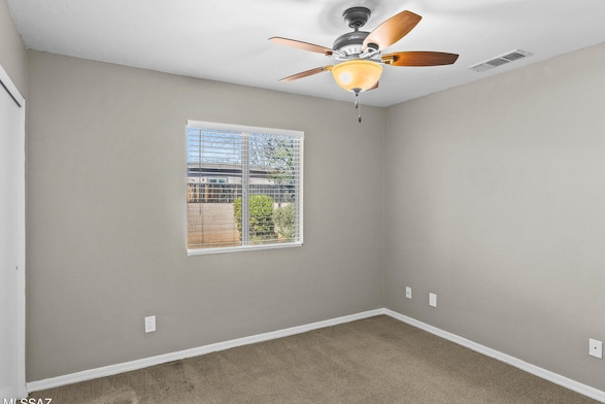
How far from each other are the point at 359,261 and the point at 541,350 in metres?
1.84

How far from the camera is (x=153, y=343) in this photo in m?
3.11

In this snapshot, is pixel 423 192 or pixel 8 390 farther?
pixel 423 192

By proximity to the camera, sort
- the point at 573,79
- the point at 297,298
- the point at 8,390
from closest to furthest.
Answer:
1. the point at 8,390
2. the point at 573,79
3. the point at 297,298

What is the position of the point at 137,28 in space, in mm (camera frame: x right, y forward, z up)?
(-1029, 2339, 1082)

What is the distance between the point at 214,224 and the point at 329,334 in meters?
1.59

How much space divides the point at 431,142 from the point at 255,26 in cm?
231

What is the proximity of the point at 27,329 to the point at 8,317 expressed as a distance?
18.2 inches

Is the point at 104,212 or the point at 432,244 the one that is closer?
the point at 104,212

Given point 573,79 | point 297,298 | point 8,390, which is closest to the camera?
point 8,390

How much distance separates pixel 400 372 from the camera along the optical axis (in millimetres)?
3030

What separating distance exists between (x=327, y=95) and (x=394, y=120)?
3.01ft

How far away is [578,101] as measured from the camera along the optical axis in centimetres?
279

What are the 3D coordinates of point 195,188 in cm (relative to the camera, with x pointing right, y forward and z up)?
(-96, 335, 12)

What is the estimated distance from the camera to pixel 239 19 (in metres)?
2.24

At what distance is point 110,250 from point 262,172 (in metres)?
1.52

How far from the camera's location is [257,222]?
371 centimetres

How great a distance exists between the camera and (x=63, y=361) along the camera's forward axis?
2.76m

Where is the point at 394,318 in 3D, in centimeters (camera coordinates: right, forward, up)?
(102, 427, -131)

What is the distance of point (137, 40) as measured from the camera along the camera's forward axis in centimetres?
252

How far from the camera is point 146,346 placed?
10.1 feet

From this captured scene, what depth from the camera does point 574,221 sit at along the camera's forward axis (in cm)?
282
